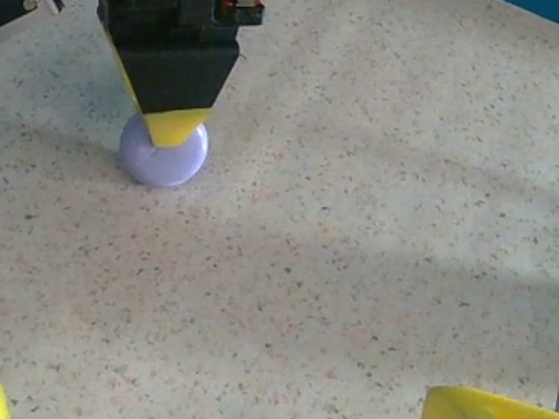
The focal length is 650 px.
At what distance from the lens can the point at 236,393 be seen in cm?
31.7

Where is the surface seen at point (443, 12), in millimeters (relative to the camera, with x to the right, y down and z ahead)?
(130, -159, 534)

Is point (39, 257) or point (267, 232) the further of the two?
point (267, 232)

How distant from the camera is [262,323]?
1.119 ft

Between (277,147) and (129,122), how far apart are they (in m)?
0.099

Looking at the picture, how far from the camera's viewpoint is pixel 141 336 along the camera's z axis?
320mm

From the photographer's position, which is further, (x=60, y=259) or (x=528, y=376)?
(x=528, y=376)

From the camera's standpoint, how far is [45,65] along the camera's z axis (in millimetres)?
405

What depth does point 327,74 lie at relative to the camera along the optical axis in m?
0.461

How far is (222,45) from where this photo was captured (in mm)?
308

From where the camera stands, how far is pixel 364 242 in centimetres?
38.6

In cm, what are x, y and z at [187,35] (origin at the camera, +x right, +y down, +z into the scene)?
(-4.4, -8.3, 30.3)

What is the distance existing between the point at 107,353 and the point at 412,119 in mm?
261

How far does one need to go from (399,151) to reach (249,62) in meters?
0.119

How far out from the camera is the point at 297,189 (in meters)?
0.396

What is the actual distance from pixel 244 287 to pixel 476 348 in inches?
5.05

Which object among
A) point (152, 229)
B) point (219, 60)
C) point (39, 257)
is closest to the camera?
point (219, 60)
